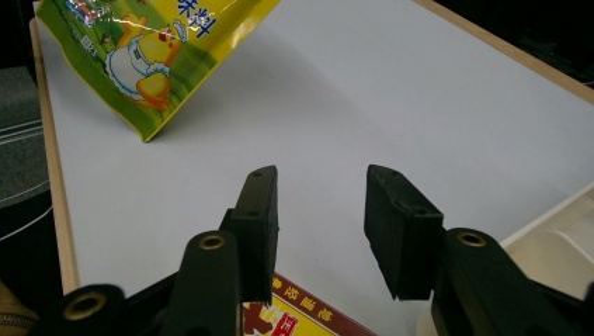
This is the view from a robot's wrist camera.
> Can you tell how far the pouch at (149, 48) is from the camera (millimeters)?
244 millimeters
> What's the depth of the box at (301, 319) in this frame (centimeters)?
16.5 centimeters
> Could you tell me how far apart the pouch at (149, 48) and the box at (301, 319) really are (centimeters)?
23.0 centimeters
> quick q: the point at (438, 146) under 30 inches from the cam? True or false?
true
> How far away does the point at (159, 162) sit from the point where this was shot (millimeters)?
254 millimeters
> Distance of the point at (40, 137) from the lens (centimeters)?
111.9 centimeters
